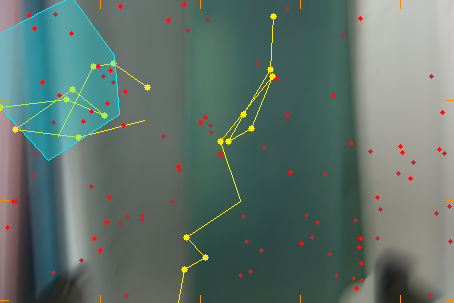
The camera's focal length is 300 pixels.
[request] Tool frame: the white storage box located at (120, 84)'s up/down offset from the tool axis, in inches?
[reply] 1.3 in up.
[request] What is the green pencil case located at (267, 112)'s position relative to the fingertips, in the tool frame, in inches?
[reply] 0.6 in right, then 1.1 in up, then 2.3 in forward.
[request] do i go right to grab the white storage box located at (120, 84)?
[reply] No.
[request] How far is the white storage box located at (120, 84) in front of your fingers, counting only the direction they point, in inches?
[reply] Approximately 3.1 in.
